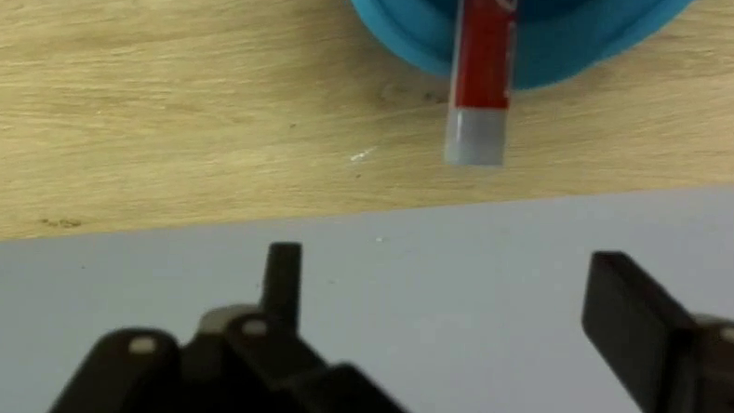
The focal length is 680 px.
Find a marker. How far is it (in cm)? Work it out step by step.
Position in the image: (486, 22)
Edges: (458, 20), (514, 25)
Apparent span = √((514 − 458)² + (25 − 20)²) = 56 px
Actual span ≈ 1.6 cm
Distance from the camera = focal length × actual span / apparent span = 680 × 1.6 / 56 = 19.4 cm
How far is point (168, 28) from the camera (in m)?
0.29
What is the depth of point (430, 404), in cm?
66.9
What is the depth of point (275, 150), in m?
0.36
